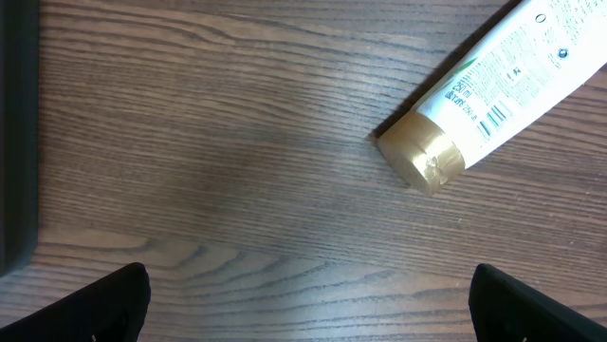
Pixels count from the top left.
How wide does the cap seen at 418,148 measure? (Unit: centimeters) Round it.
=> 4 centimeters
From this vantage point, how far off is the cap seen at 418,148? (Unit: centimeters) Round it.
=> 17 centimeters
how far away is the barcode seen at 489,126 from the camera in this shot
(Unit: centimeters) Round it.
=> 17 centimeters
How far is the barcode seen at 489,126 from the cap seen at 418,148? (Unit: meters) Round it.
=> 0.04 meters
